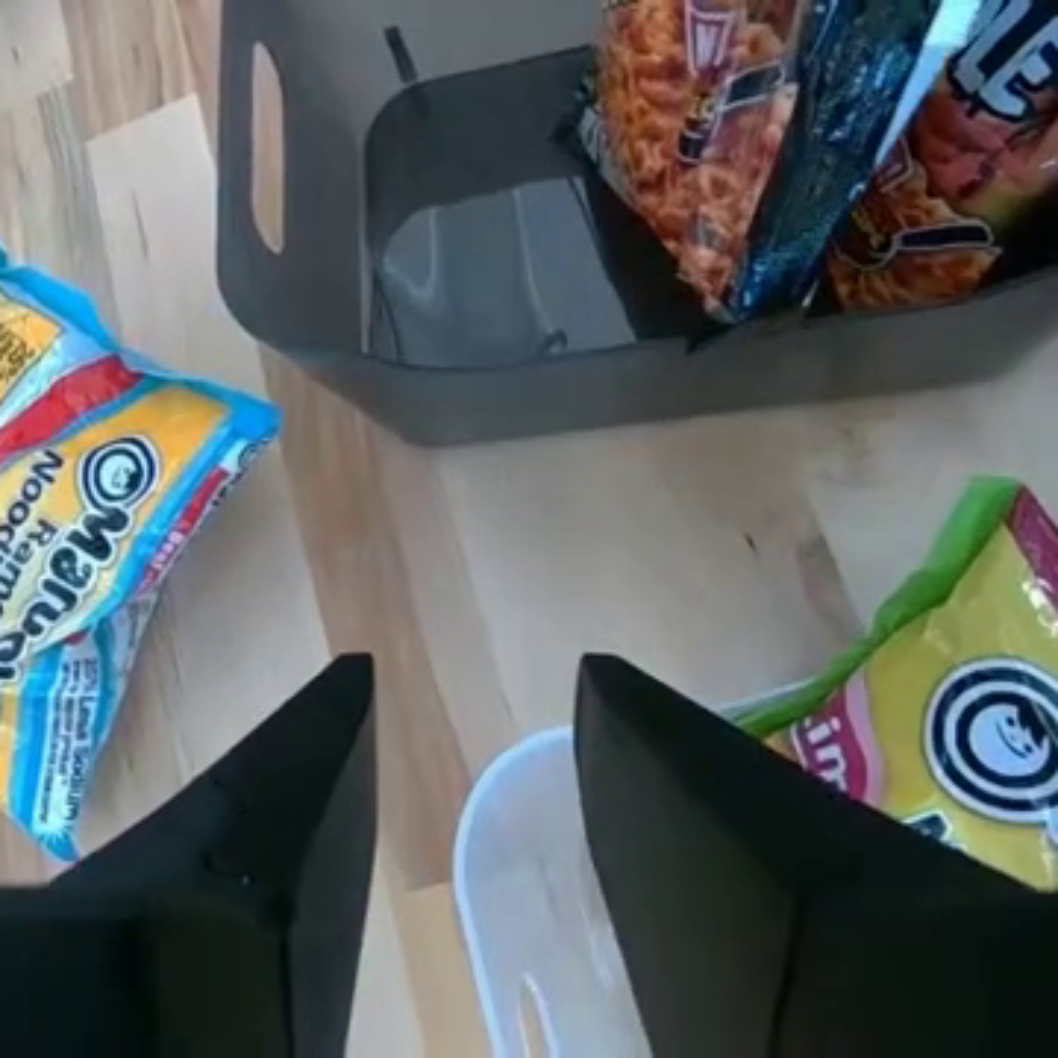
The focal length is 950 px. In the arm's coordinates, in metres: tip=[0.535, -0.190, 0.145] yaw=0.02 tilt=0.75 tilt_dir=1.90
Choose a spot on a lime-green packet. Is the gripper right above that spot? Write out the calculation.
Lime-green packet: at (1041, 736)
Going straight down, the gripper lands at: (589, 794)
Offset right in the image ≈ 0.072 m
Offset up in the image ≈ 0.000 m
Image right, in the arm's axes = (cos(yaw), sin(yaw)) = (cos(0.02), sin(0.02)) = (1.000, 0.020)
Image up, in the arm's axes = (-sin(yaw), cos(yaw)) = (-0.020, 1.000)
Move = offset right · image right + offset up · image up = 0.072 · (1.000, 0.020) + 0.000 · (-0.020, 1.000) = (0.072, 0.001) m
Goal = tip + move = (0.535, -0.190) + (0.072, 0.001) = (0.607, -0.189) m
Length of the move = √(0.072² + 0.001²) = 0.072 m
Lined up (within 0.02 m)? 0.072 ≥ 0.02, so no
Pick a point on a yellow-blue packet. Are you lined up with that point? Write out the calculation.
Yellow-blue packet: at (42, 574)
Going straight down, the gripper lands at: (589, 794)
Offset right in the image ≈ -0.130 m
Offset up in the image ≈ 0.054 m
Image right, in the arm's axes = (cos(yaw), sin(yaw)) = (cos(0.02), sin(0.02)) = (1.000, 0.020)
Image up, in the arm's axes = (-sin(yaw), cos(yaw)) = (-0.020, 1.000)
Move = offset right · image right + offset up · image up = -0.130 · (1.000, 0.020) + 0.054 · (-0.020, 1.000) = (-0.131, 0.051) m
Goal = tip + move = (0.535, -0.190) + (-0.131, 0.051) = (0.404, -0.139) m
Length of the move = √((-0.131)² + 0.051²) = 0.141 m
Lined up (within 0.02 m)? 0.141 ≥ 0.02, so no
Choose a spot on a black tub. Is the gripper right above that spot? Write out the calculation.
Black tub: at (615, 280)
Going straight down, the gripper lands at: (589, 794)
Offset right in the image ≈ 0.018 m
Offset up in the image ≈ 0.139 m
Image right, in the arm's axes = (cos(yaw), sin(yaw)) = (cos(0.02), sin(0.02)) = (1.000, 0.020)
Image up, in the arm's axes = (-sin(yaw), cos(yaw)) = (-0.020, 1.000)
Move = offset right · image right + offset up · image up = 0.018 · (1.000, 0.020) + 0.139 · (-0.020, 1.000) = (0.015, 0.139) m
Goal = tip + move = (0.535, -0.190) + (0.015, 0.139) = (0.550, -0.051) m
Length of the move = √(0.015² + 0.139²) = 0.140 m
Lined up (within 0.02 m)? 0.140 ≥ 0.02, so no
